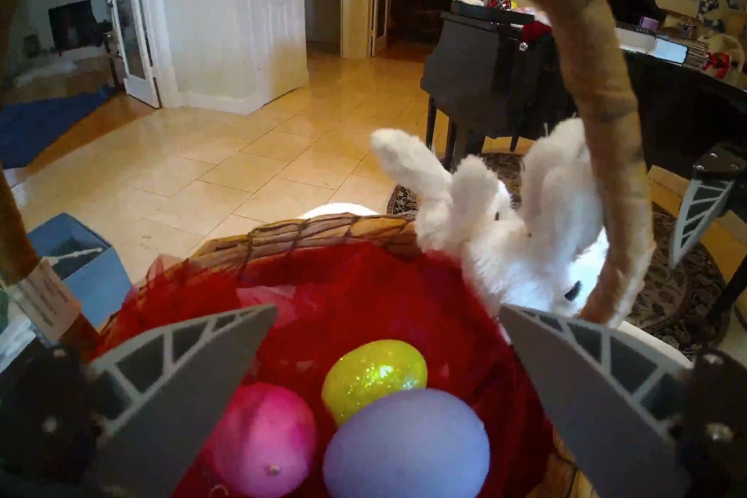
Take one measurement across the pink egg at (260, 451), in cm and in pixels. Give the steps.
Actual span: about 3.8 cm
Edge pixels: (236, 494), (295, 392)
Span in pixels = sqrt((295 - 236)^2 + (494 - 392)^2) = 118 px
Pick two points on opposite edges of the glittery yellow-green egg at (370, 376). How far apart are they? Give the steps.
Actual span: about 4.1 cm
Edge pixels: (322, 399), (420, 353)
Span in pixels = sqrt((420 - 322)^2 + (399 - 353)^2) = 108 px
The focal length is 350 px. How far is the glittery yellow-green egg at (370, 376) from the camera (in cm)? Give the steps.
Depth = focal length * actual span / span in pixels = 350 * 4.1 / 108 = 13.3 cm
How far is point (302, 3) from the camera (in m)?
3.11
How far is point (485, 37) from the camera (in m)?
1.02
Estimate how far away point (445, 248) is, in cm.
17.4
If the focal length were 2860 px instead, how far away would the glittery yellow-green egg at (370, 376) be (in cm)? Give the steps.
Depth = focal length * actual span / span in pixels = 2860 * 4.1 / 108 = 108.6 cm
